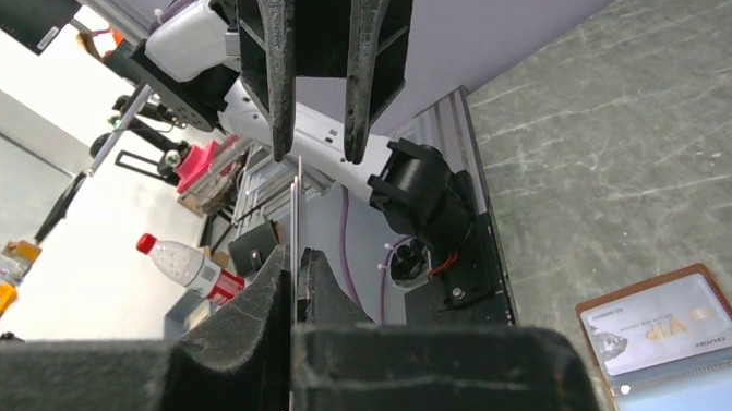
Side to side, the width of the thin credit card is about 2 inches.
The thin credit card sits 14 inches from the camera.
